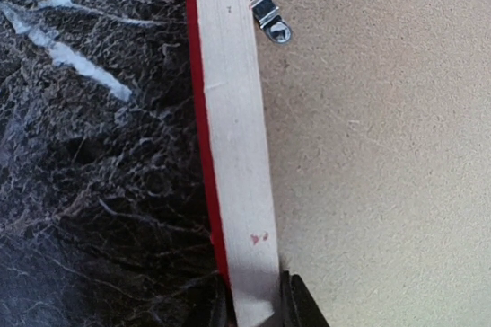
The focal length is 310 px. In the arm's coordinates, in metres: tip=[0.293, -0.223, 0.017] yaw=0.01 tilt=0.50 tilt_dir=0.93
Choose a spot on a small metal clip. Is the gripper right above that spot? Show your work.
Small metal clip: at (266, 12)
Going straight down, the gripper lands at: (254, 289)
Gap right in the image ≈ 0.005 m
Gap up in the image ≈ 0.089 m
Image right, in the arm's axes = (cos(yaw), sin(yaw)) = (cos(0.01), sin(0.01)) = (1.000, 0.010)
Image up, in the arm's axes = (-sin(yaw), cos(yaw)) = (-0.010, 1.000)
Move = gap right · image right + gap up · image up = 0.005 · (1.000, 0.010) + 0.089 · (-0.010, 1.000) = (0.004, 0.089) m
New position = tip + move = (0.293, -0.223) + (0.004, 0.089) = (0.297, -0.134) m
Distance to move = √(0.004² + 0.089²) = 0.089 m
Lined up (within 0.02 m)? 0.089 ≥ 0.02, so no
